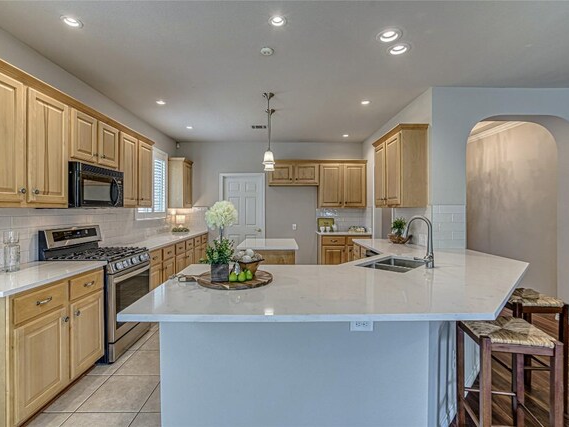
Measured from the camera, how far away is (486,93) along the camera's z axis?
3.58 meters

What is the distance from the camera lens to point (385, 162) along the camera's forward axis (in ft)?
14.0

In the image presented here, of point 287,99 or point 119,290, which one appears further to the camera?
point 287,99

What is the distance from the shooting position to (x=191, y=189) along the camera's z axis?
255 inches

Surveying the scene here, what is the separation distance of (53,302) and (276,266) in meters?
1.59

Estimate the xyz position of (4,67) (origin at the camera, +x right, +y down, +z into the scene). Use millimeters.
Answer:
(-1856, -968, 2069)

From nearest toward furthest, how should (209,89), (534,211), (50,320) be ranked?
(50,320) → (209,89) → (534,211)

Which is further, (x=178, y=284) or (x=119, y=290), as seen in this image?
(x=119, y=290)

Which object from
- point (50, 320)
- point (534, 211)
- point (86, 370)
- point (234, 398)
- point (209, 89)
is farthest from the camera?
point (534, 211)

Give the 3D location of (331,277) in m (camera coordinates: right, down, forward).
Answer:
(0.31, 0.42, 2.06)

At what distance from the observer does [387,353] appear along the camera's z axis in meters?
1.71

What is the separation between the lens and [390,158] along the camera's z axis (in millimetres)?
4049

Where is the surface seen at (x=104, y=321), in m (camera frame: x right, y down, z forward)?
(-1.62, 0.97, 2.81)

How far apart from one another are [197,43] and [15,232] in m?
2.13

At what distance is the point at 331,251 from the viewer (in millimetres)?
5994

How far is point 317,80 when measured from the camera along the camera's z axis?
132 inches

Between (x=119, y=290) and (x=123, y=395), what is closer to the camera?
(x=123, y=395)

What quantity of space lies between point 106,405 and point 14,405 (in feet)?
1.81

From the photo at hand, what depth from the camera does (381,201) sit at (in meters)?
4.44

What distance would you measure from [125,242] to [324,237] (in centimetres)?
343

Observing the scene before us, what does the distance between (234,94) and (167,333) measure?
9.68ft

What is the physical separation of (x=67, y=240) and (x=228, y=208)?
7.10 ft

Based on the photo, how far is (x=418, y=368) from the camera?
1.72 metres
